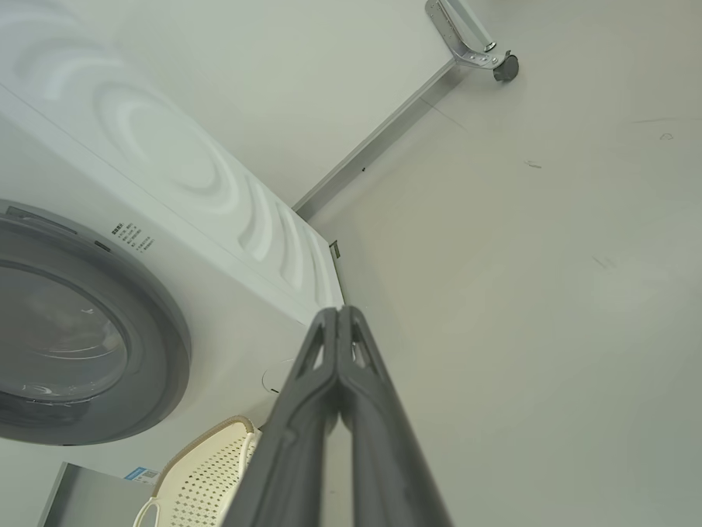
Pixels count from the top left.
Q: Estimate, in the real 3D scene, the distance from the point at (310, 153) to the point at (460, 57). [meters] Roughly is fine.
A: 0.48 meters.
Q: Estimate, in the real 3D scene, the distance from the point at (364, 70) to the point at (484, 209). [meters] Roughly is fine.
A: 0.54 meters.
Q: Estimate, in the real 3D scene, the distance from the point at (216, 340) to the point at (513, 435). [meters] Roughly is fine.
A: 0.43 meters.
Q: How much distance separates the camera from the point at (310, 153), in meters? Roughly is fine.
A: 1.09 meters.
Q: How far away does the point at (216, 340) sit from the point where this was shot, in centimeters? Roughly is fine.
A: 59 centimeters.
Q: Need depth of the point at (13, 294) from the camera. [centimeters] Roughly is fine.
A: 48 centimeters.
